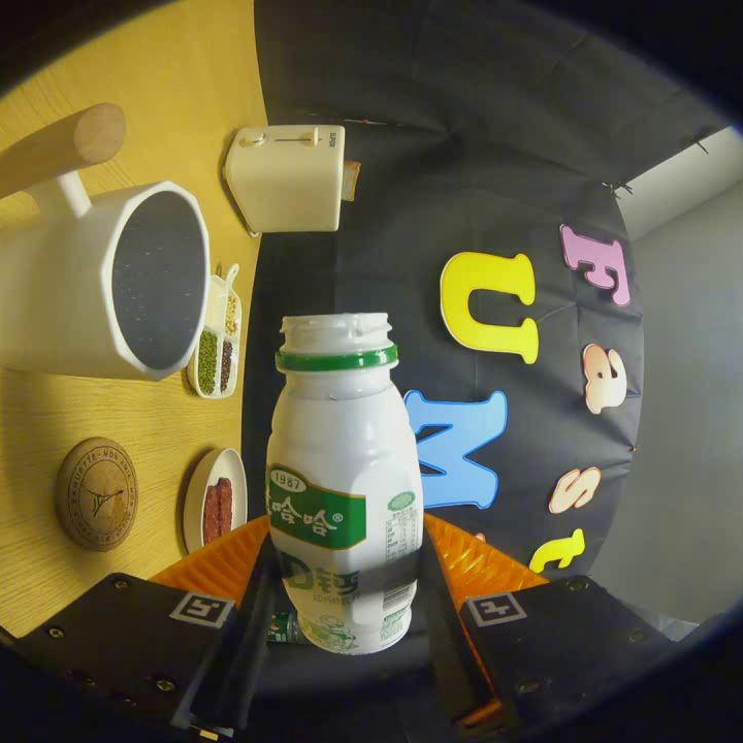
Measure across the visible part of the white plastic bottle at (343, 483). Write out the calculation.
True size ≈ 4.7 cm
Edge pixels: (265, 488), (420, 480)
Size in the image = √((420 - 265)² + (488 - 480)²) = 155 px
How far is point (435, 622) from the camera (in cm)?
7.6
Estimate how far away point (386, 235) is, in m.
0.614
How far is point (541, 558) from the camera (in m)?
0.607
